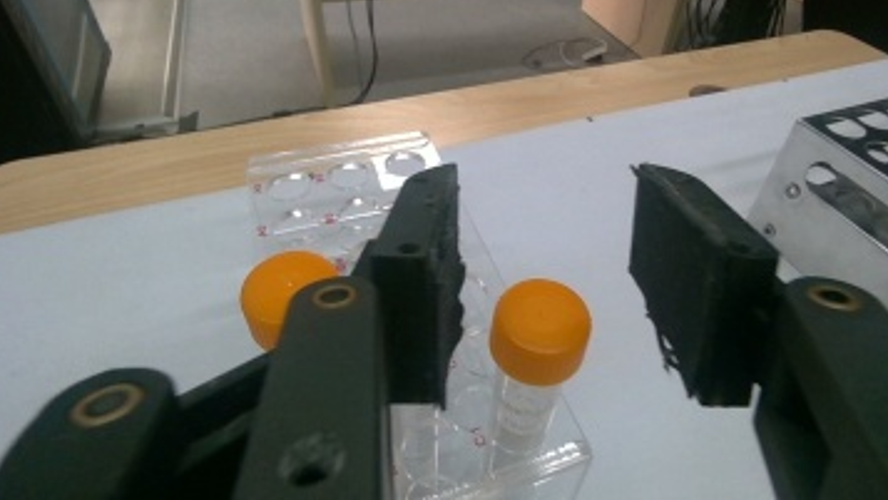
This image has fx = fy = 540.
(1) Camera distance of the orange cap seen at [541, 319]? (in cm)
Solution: 11.2 cm
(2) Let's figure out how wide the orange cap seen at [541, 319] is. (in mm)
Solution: 20 mm
